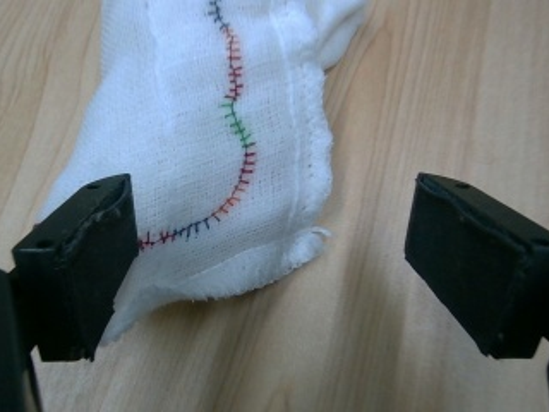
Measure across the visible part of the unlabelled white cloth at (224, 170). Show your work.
Physical size ≈ 7.7 cm
Edge pixels: (75, 146), (329, 187)
Size in pixels = sqrt((329 - 75)^2 + (187 - 146)^2) = 257 px
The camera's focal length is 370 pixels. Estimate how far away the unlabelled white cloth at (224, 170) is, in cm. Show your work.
Depth = focal length * physical size / size in pixels = 370 * 7.7 / 257 = 11.1 cm
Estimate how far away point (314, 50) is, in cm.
11.6
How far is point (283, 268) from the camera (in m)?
0.118
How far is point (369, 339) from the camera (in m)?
0.110
